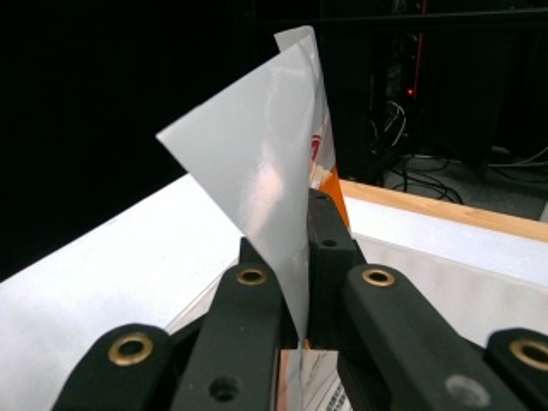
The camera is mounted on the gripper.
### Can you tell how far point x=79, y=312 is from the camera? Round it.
approx. 31 centimeters

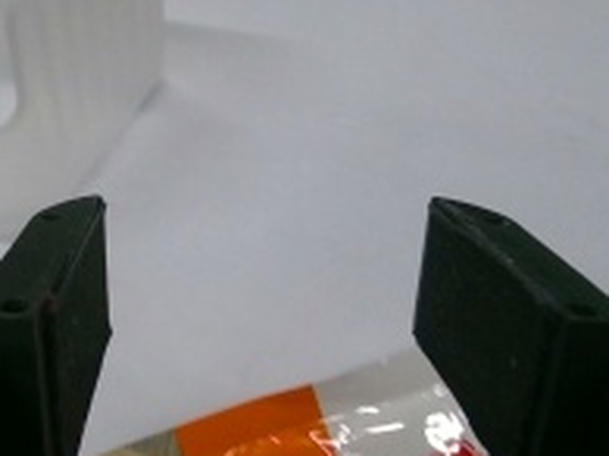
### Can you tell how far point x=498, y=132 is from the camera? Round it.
approx. 29 centimeters

